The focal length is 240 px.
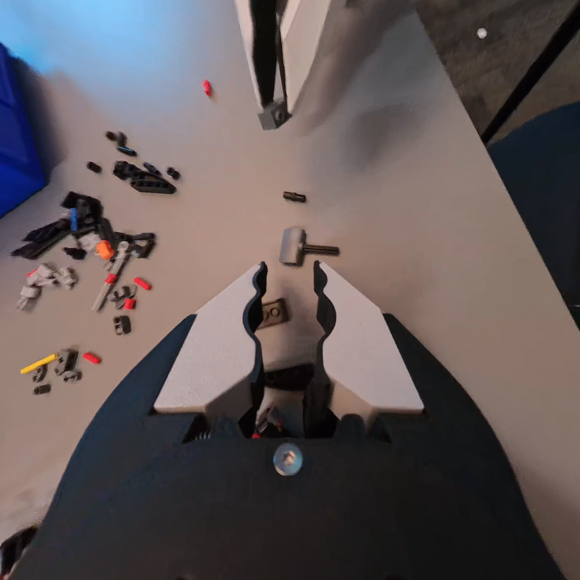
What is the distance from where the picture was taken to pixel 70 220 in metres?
0.218

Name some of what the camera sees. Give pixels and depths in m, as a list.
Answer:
- flat plate (275,312): 0.168 m
- black axle (321,249): 0.161 m
- brick (272,120): 0.115 m
- blue bin (15,141): 0.205 m
- black pin (294,196): 0.170 m

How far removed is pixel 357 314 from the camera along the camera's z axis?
9.3cm

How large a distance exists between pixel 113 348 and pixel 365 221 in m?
0.218

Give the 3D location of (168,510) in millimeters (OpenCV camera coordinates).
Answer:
(-21, 39, 43)

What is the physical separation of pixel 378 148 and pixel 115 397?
192 mm

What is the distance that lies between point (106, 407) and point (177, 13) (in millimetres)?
328

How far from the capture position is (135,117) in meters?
0.219

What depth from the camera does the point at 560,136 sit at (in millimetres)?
231

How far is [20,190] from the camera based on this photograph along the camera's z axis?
227 mm

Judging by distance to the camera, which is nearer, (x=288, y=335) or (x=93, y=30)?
(x=288, y=335)

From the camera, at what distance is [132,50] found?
0.230 meters

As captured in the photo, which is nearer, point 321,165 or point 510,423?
point 510,423

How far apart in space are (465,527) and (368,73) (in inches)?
9.29

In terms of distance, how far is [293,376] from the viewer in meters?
0.154

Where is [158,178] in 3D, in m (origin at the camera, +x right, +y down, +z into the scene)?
(-0.108, -0.092, 0.200)

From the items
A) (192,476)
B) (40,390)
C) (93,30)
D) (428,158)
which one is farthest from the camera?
(93,30)

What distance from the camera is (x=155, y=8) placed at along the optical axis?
0.229 metres
